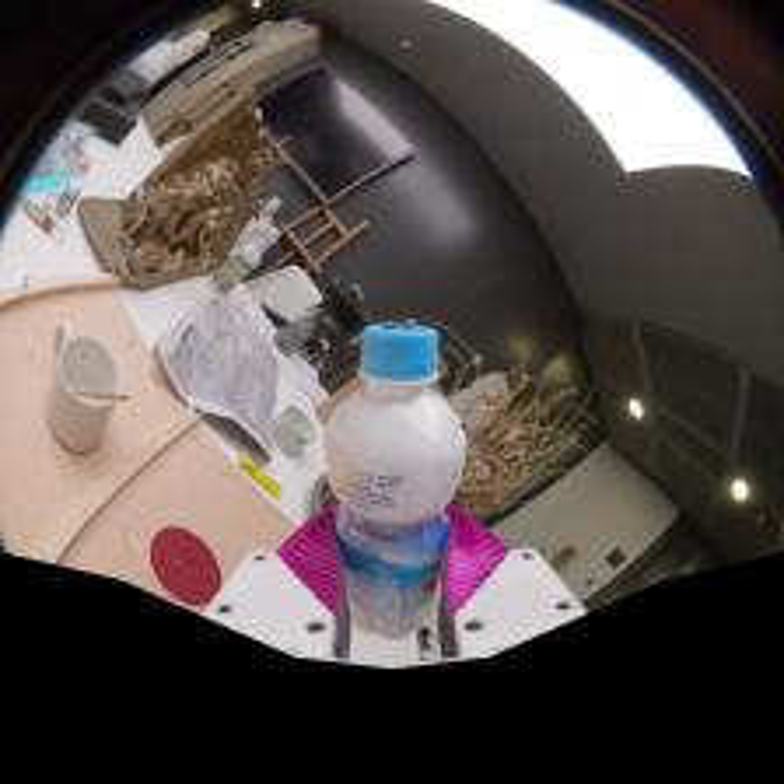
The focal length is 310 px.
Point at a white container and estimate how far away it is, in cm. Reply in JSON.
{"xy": [397, 449], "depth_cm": 9.5}
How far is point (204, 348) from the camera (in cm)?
49.3
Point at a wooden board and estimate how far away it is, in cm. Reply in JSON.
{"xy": [190, 484], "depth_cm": 30.4}
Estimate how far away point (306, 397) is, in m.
0.838
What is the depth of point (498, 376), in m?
2.243
